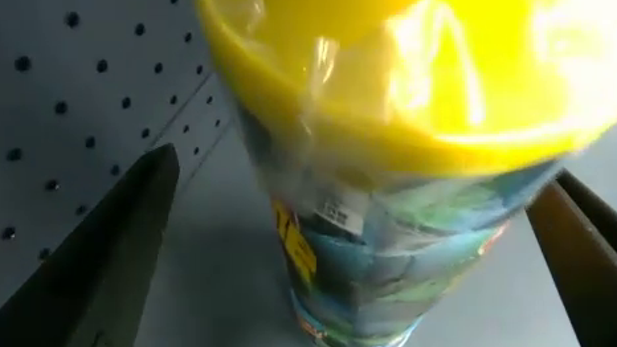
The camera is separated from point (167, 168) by 12 cm.
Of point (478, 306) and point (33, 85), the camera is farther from point (478, 306).
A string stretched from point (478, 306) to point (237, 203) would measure 15 cm.
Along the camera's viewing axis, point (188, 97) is 26 cm out.
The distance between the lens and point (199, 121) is 28 cm.
